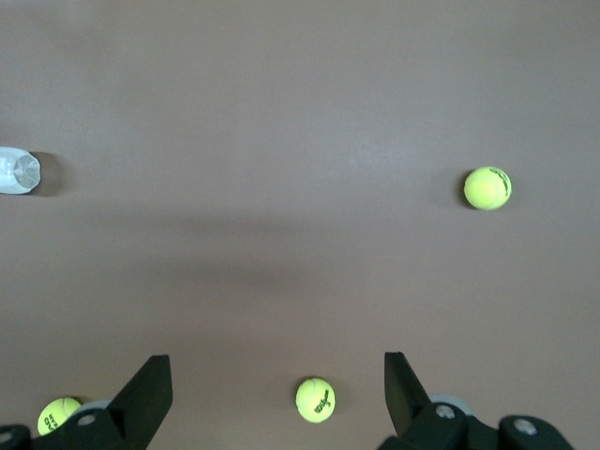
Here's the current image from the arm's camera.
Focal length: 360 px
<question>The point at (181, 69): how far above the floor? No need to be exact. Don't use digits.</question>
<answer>Zero centimetres.</answer>
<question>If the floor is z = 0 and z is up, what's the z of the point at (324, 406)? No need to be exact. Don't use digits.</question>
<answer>Five centimetres.</answer>
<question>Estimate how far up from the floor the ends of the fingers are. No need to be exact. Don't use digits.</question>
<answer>Forty-six centimetres.</answer>
